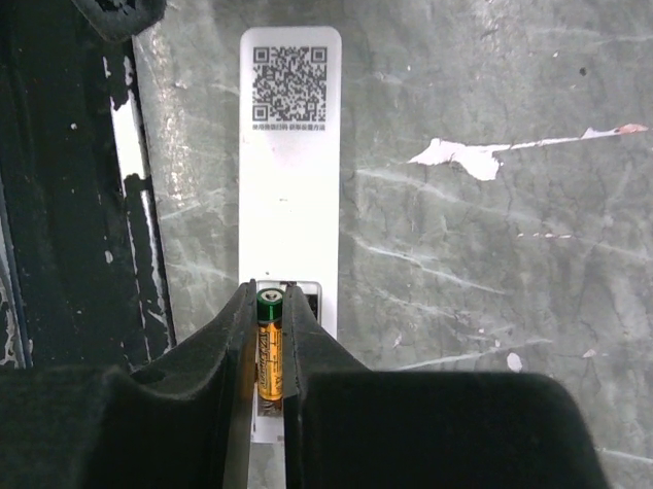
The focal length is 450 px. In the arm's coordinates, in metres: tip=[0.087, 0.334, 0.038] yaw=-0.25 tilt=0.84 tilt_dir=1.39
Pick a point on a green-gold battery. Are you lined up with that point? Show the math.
Green-gold battery: pixel (269, 298)
Going straight down, the gripper lands at: (279, 284)
Error right in the image ~ 0.000 m
Error up in the image ~ 0.000 m
Image right, in the arm's axes = (cos(yaw), sin(yaw)) = (cos(-0.25), sin(-0.25)) = (0.969, -0.247)
Image up, in the arm's axes = (-sin(yaw), cos(yaw)) = (0.247, 0.969)
Move = error right * image right + error up * image up = 0.000 * (0.969, -0.247) + 0.000 * (0.247, 0.969) = (0.000, 0.000) m
New position = tip + move = (0.087, 0.334) + (0.000, 0.000) = (0.087, 0.334) m
Distance to move = sqrt(0.000**2 + 0.000**2) = 0.000 m
Lined up (within 0.02 m)? 0.000 < 0.02, so yes
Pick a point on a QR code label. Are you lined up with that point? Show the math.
QR code label: pixel (290, 69)
Going straight down, the gripper lands at: (279, 284)
Error right in the image ~ 0.006 m
Error up in the image ~ 0.076 m
Image right, in the arm's axes = (cos(yaw), sin(yaw)) = (cos(-0.25), sin(-0.25)) = (0.969, -0.247)
Image up, in the arm's axes = (-sin(yaw), cos(yaw)) = (0.247, 0.969)
Move = error right * image right + error up * image up = 0.006 * (0.969, -0.247) + 0.076 * (0.247, 0.969) = (0.025, 0.072) m
New position = tip + move = (0.087, 0.334) + (0.025, 0.072) = (0.112, 0.406) m
Distance to move = sqrt(0.025**2 + 0.072**2) = 0.076 m
Lined up (within 0.02 m)? 0.076 >= 0.02, so no
